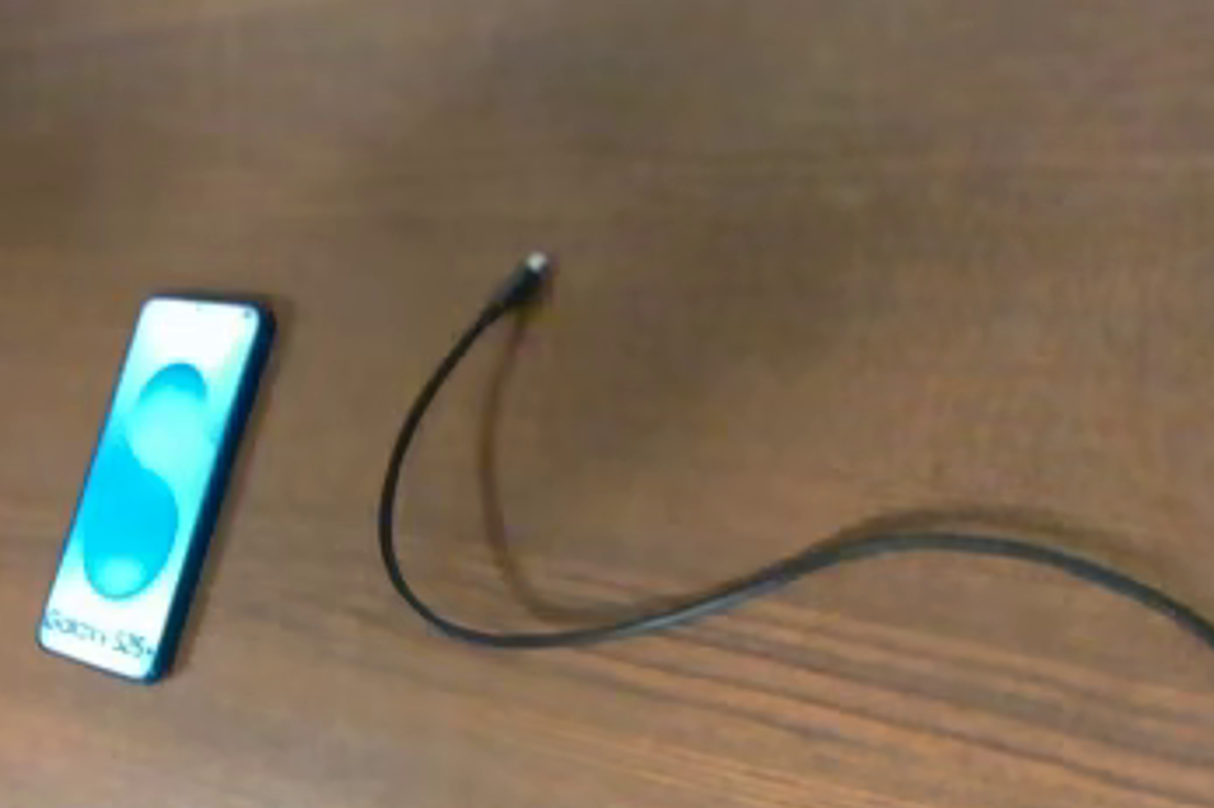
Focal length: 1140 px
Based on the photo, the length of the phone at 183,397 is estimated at 15.9cm.
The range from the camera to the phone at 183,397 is 47.3cm.
